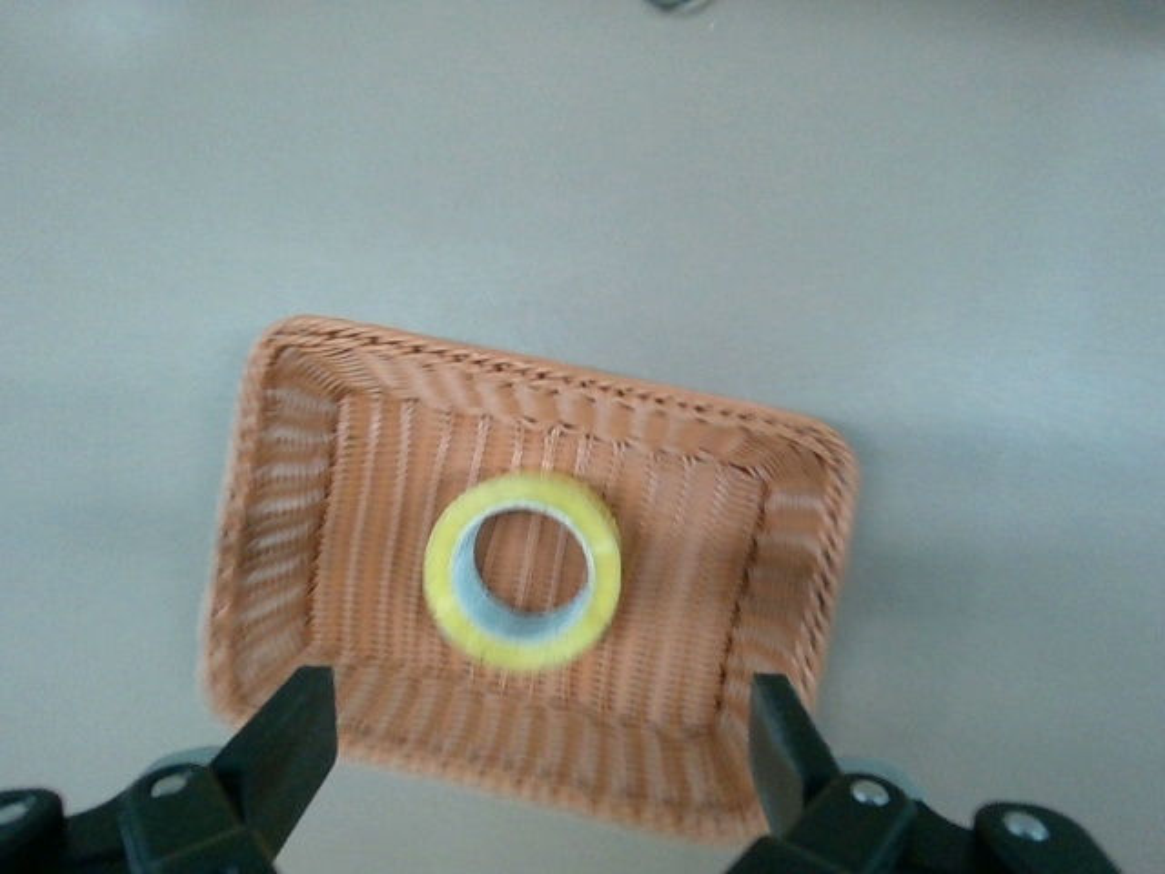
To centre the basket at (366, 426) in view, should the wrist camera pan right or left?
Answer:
Left
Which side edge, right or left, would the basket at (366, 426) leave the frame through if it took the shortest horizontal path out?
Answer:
Left
